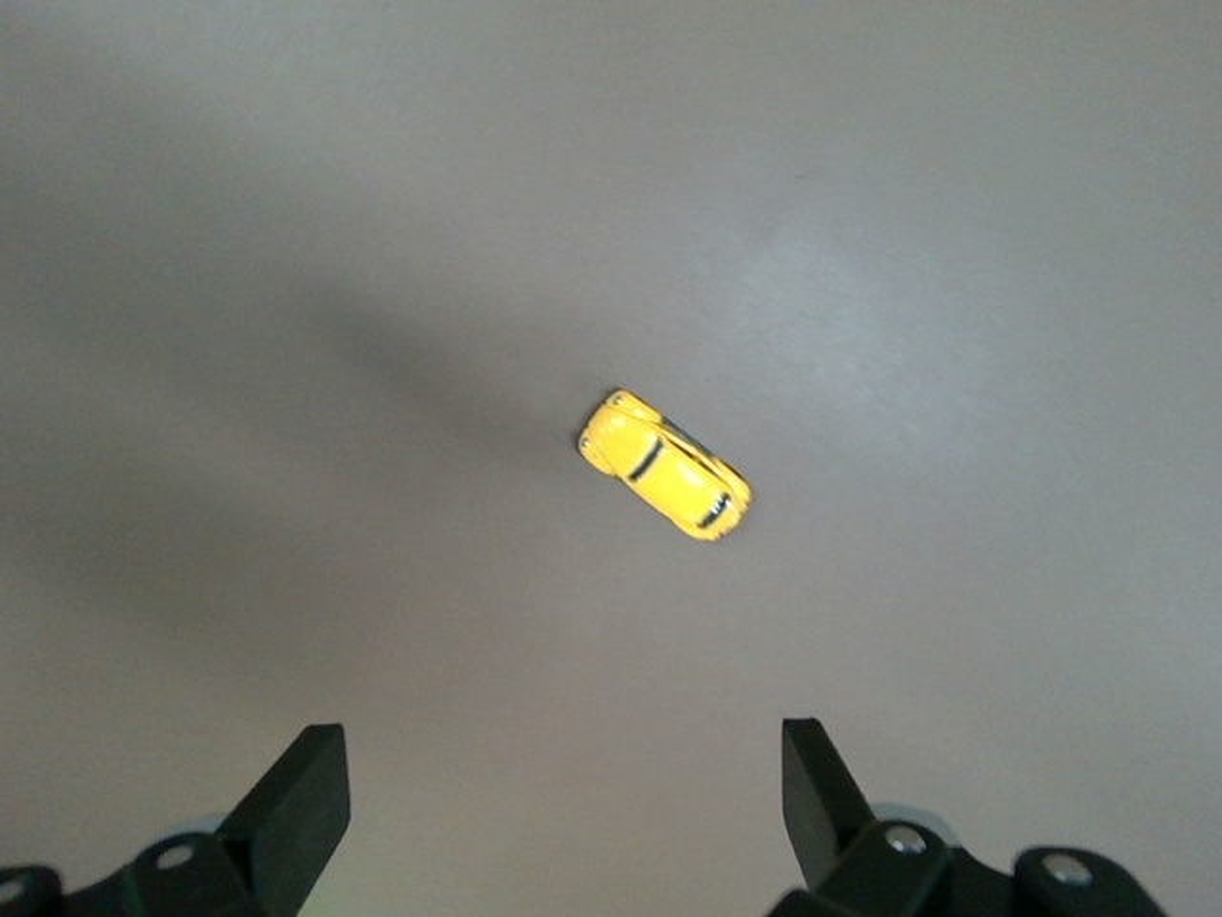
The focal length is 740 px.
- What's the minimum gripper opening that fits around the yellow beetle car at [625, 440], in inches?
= 1.7
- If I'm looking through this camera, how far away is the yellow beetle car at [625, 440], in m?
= 0.409
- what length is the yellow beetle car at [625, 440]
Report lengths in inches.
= 4.1
